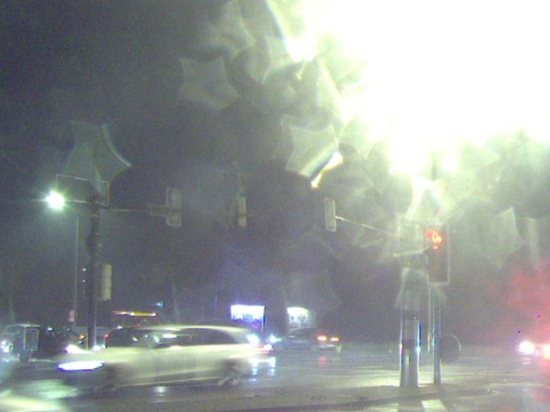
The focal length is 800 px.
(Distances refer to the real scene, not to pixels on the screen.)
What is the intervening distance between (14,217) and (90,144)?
50.7 meters

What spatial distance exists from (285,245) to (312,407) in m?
41.2

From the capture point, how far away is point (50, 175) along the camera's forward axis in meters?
27.0

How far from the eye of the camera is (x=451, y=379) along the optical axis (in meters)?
16.4

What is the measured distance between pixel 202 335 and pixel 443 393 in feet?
20.1

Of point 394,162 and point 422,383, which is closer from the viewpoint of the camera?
point 422,383

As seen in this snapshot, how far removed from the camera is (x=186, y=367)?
58.7 ft

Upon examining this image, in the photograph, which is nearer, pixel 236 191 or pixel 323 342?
pixel 236 191

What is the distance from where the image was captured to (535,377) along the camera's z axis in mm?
10731

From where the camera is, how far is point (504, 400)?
43.6ft

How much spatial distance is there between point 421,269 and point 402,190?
69.4 inches

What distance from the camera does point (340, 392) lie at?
1463cm

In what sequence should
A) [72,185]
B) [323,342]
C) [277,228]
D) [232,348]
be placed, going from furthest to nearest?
[277,228]
[323,342]
[72,185]
[232,348]

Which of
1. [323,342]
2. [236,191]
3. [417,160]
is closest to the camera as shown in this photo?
[417,160]

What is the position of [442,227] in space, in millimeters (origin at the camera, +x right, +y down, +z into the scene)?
(3544, 409, 16830)

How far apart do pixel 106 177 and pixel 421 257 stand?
14.0m

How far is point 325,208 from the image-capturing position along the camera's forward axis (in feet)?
110

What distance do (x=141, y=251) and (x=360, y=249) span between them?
20123mm

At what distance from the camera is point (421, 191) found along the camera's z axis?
1743cm

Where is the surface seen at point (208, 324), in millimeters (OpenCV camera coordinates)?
(-1532, 2662, 18754)

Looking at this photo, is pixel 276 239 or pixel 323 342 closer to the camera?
pixel 323 342

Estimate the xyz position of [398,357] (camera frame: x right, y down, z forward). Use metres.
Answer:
(2.61, 3.08, 16.65)

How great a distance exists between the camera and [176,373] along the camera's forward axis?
1775cm
